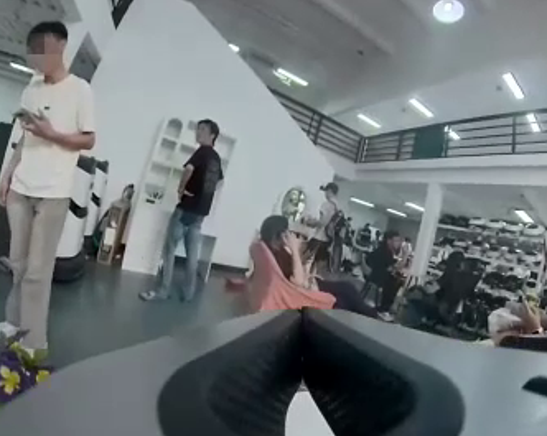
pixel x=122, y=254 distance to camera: 3.0 m
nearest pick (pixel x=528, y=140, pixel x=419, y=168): pixel x=528, y=140
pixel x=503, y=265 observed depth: 3.0 m
